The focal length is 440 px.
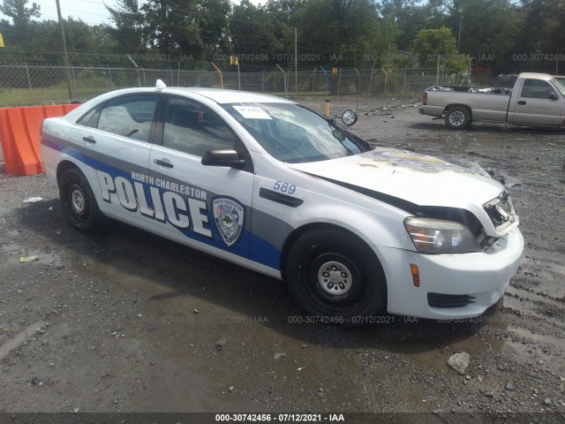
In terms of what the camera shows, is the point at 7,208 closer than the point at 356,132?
Yes

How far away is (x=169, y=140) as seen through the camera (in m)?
4.07

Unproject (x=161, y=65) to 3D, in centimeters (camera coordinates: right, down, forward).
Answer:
(-1139, -1382, 4169)

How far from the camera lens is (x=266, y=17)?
6931cm

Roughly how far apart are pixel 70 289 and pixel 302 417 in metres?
2.44

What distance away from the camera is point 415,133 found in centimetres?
1409

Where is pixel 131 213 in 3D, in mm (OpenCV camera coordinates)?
(-1484, 13, 4348)

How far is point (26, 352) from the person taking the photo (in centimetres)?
297

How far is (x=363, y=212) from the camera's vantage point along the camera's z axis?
9.93 ft

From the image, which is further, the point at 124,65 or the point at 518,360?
the point at 124,65

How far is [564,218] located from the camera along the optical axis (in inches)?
224

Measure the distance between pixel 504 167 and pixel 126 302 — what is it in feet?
25.9

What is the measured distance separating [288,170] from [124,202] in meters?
1.93

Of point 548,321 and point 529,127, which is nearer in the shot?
point 548,321

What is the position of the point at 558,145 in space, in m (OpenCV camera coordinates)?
(7.38, -1.78, 11.79)

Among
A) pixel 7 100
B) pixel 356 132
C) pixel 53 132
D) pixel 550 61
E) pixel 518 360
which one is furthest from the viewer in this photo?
pixel 550 61

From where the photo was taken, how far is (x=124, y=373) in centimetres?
277

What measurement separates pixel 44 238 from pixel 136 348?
103 inches

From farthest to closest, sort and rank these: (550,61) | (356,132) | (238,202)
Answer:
(550,61), (356,132), (238,202)

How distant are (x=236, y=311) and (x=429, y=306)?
148 centimetres

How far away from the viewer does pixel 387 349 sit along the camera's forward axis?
3.04 m

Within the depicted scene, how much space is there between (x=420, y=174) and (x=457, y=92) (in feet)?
42.3

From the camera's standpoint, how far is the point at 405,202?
9.70 ft
